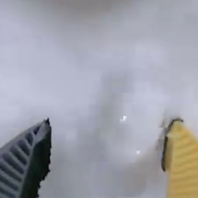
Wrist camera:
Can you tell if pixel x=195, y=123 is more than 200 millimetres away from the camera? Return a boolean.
False
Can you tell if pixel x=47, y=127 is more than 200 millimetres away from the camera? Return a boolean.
False
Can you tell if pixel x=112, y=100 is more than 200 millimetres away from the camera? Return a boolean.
False
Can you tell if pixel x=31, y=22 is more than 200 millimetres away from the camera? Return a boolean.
False
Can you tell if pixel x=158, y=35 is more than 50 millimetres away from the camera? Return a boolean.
True
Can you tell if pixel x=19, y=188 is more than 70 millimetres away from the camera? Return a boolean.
True
